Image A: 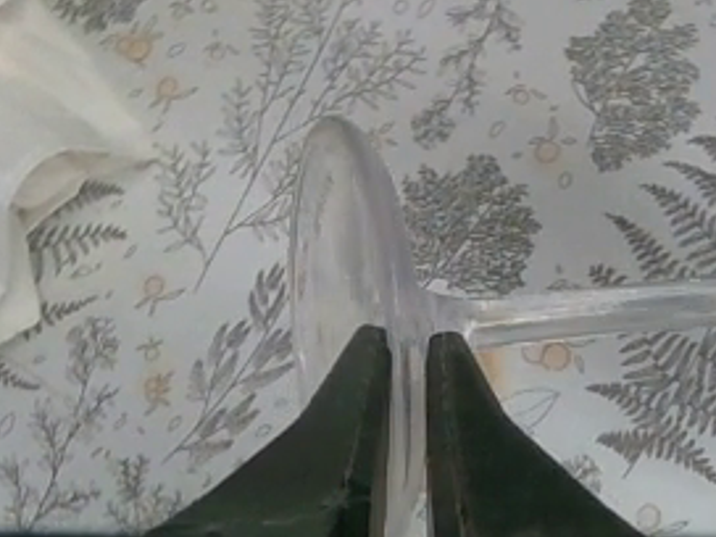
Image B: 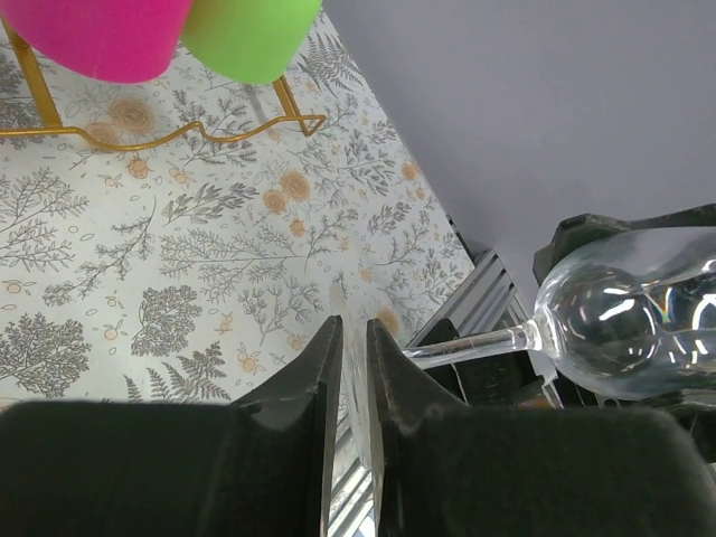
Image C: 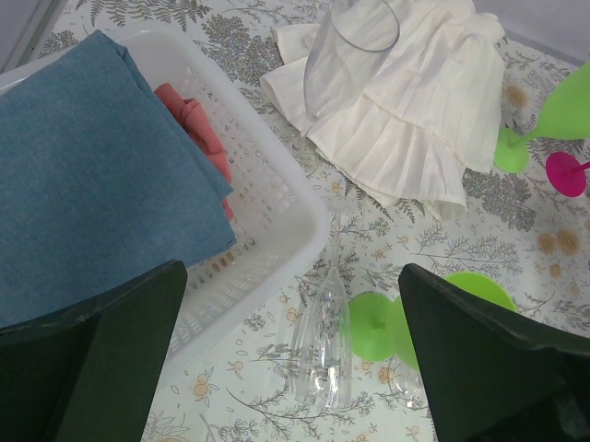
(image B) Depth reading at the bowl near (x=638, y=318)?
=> about 6.7 inches
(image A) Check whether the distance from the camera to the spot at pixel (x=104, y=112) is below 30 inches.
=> yes
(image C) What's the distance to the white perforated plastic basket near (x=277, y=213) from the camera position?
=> about 13.6 inches
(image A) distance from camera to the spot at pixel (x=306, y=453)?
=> about 3.8 inches
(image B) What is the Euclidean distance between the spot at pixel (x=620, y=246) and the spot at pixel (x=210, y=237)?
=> about 14.0 inches
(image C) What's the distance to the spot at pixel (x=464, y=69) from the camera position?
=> about 18.6 inches
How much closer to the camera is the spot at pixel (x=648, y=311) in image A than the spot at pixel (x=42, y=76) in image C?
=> 3.2 inches
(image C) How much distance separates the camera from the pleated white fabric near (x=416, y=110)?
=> about 17.3 inches
